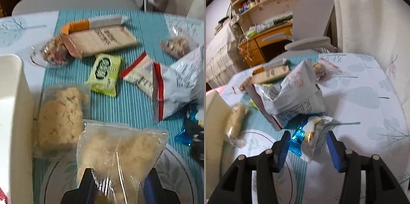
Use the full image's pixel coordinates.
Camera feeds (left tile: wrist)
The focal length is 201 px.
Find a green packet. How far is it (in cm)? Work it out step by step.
Position in the image: (105, 72)
Edges: (90, 71), (118, 77)
Apparent size = √((118 - 90)² + (77 - 71)²) = 29 px
Real size ≈ 4.2 cm
Distance from the camera = focal length · real size / apparent size = 201 · 4.2 / 29 = 29.1 cm
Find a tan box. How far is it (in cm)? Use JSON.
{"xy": [102, 39], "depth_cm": 31.1}
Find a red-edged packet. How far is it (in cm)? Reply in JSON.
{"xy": [139, 72], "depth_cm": 29.8}
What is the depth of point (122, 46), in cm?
31.7
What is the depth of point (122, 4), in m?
0.69
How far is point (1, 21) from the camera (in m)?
0.35
